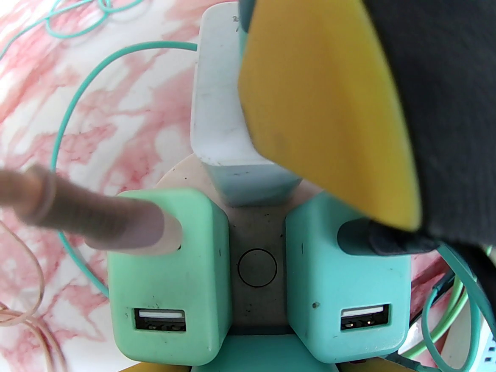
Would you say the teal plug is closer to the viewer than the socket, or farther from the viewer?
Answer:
Closer.
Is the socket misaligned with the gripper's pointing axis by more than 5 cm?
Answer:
No.
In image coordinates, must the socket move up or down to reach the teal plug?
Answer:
Down.
